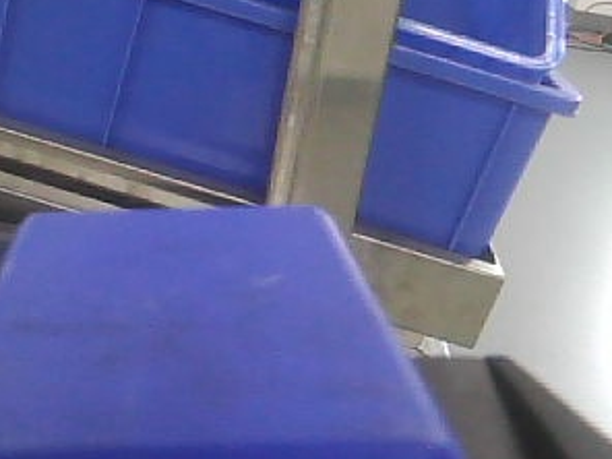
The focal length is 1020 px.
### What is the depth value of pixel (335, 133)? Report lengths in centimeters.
Around 68.7 cm

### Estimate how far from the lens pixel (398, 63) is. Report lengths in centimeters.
Around 72.7 cm

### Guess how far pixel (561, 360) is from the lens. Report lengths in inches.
Around 81.1 in

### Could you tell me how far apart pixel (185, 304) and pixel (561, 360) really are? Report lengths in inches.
Around 80.3 in

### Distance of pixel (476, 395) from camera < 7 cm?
No

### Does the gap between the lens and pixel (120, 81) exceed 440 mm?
Yes

